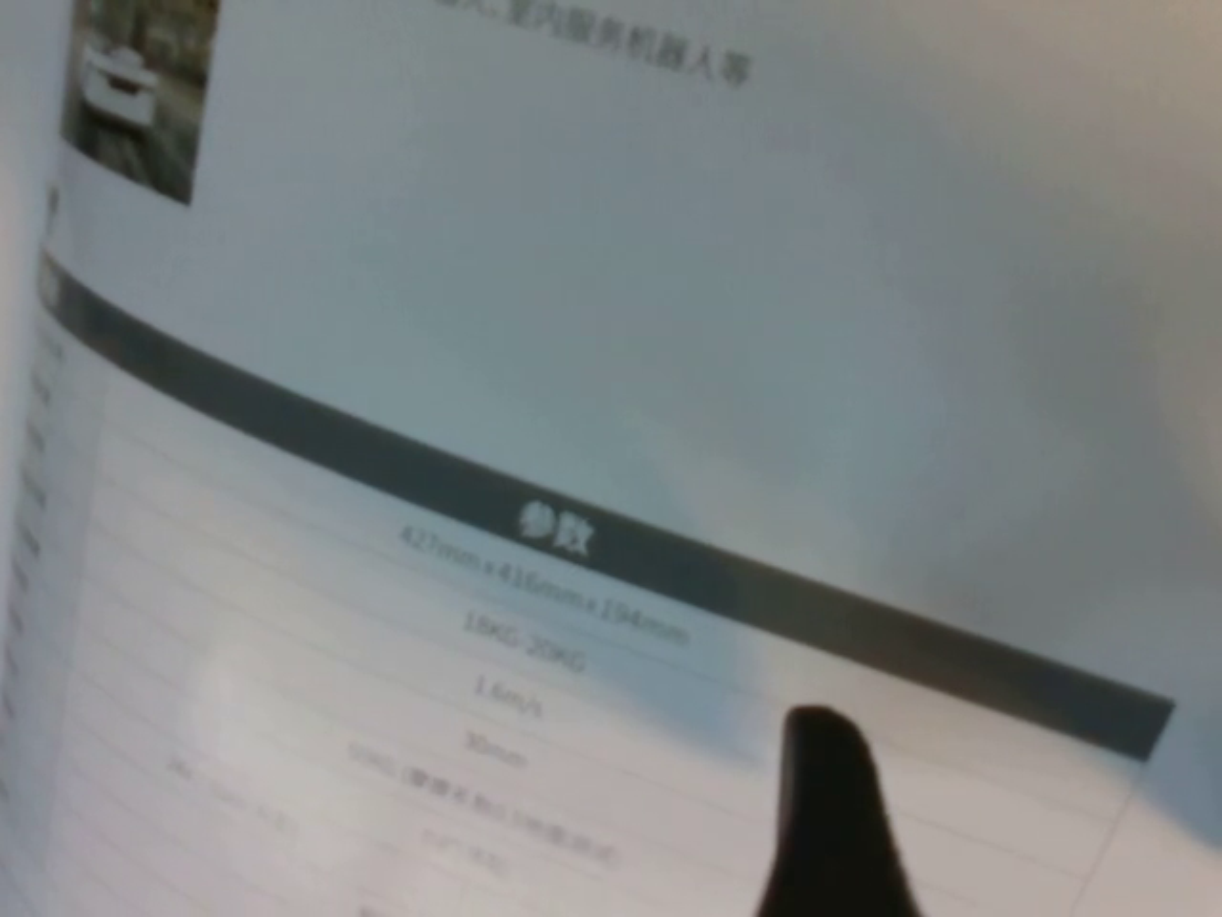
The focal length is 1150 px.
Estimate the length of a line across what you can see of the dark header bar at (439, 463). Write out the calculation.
Actual span ≈ 15.7 cm
Edge pixels: (52, 312), (1154, 744)
Span in the image = sqrt((1154 - 52)^2 + (744 - 312)^2) = 1184 px
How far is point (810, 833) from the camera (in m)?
0.091
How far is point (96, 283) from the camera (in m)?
0.164
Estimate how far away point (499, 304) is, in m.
0.136
